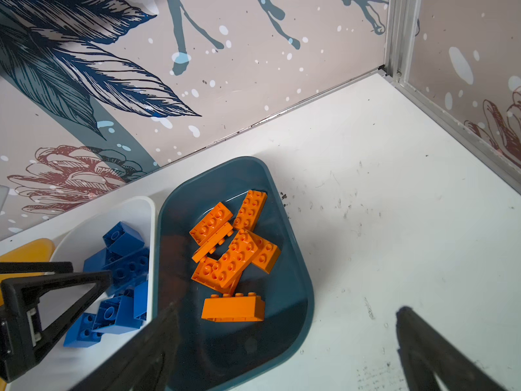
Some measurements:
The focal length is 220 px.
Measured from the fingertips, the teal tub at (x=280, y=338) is 178 mm away.
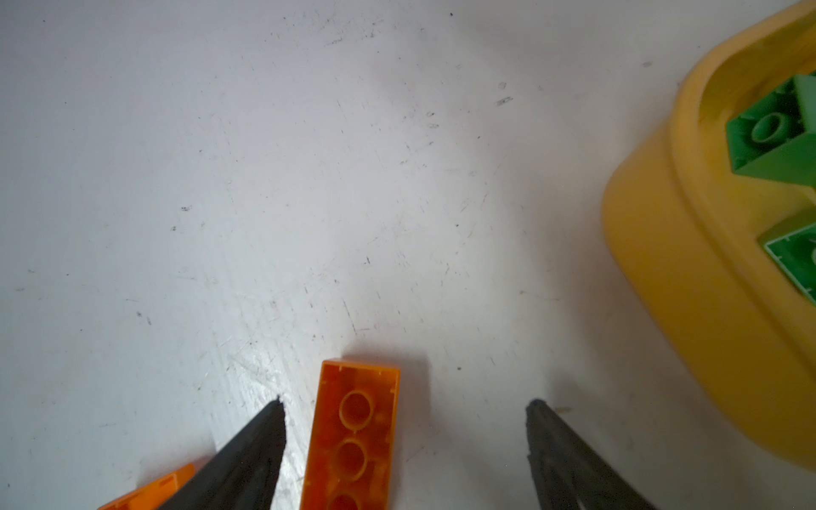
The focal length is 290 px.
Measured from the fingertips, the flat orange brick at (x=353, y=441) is 29 mm away.
